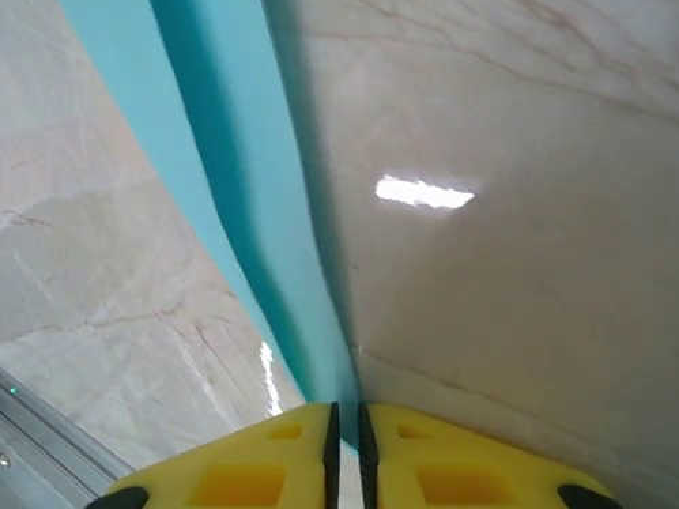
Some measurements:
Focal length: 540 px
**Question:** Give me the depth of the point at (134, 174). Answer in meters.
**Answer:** 0.106

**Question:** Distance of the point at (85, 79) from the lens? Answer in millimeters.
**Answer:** 102

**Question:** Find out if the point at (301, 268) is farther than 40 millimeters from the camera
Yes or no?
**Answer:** Yes.

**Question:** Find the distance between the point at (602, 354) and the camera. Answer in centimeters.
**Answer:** 6.2

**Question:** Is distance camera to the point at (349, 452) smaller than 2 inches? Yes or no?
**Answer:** No.

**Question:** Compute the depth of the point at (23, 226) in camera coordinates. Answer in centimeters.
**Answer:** 15.5

